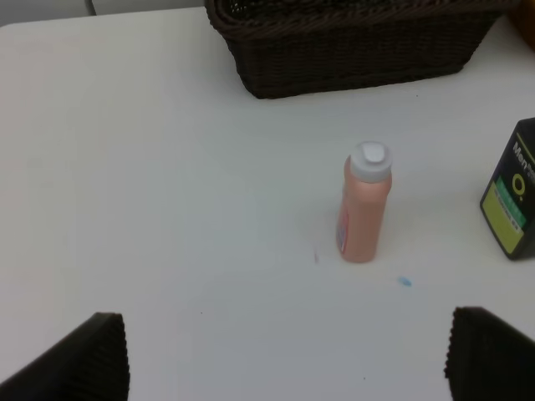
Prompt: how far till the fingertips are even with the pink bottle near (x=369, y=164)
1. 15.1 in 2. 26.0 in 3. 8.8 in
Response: 3

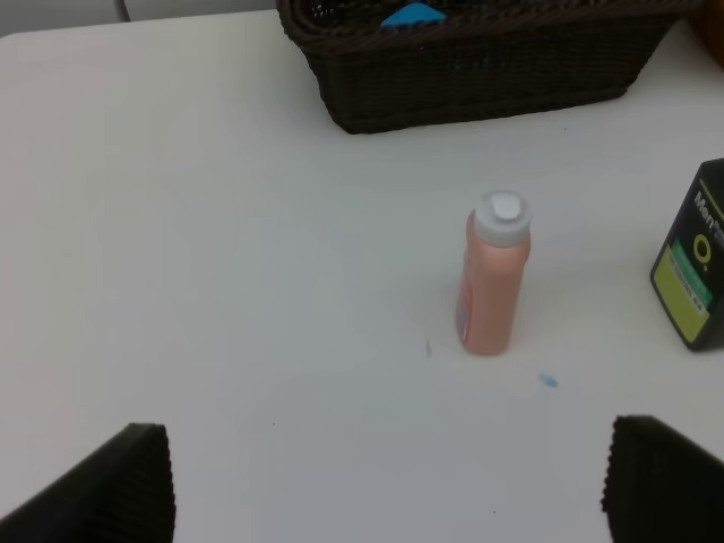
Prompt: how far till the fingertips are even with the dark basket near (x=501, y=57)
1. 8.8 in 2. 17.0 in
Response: 2

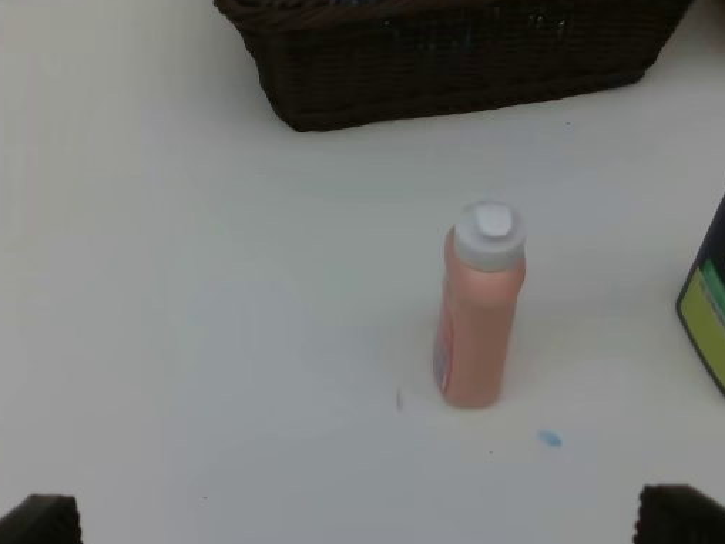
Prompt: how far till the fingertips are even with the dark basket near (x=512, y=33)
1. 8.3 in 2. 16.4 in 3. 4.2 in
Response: 2

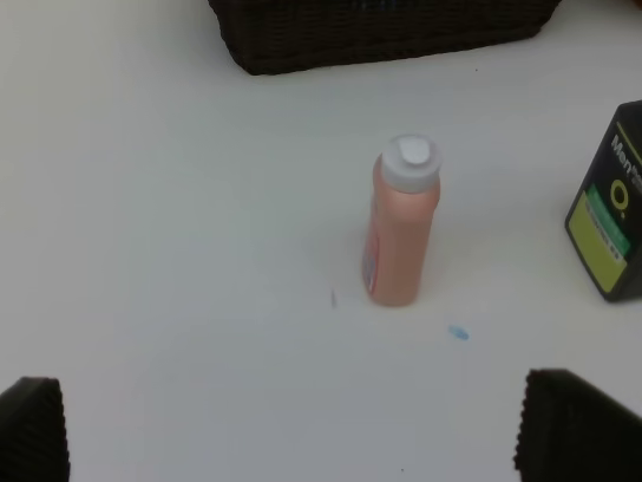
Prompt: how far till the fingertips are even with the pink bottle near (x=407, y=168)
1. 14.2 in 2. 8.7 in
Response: 2

